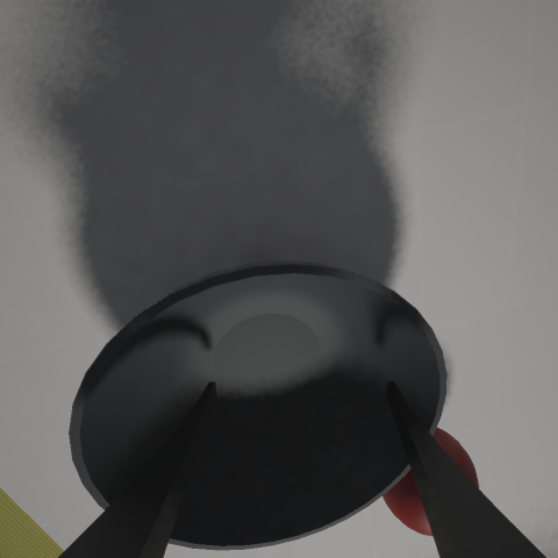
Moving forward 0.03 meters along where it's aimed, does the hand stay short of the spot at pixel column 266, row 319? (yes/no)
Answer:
no
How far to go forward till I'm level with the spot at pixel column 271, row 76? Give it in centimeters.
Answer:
~1.9 centimeters
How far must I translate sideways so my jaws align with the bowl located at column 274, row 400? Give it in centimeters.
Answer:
left by 1.5 centimeters
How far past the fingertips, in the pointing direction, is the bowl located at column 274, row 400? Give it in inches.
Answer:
~0.8 inches
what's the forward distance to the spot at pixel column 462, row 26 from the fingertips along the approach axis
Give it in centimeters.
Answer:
~3.4 centimeters
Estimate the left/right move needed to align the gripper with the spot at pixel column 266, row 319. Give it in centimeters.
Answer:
left by 1.7 centimeters
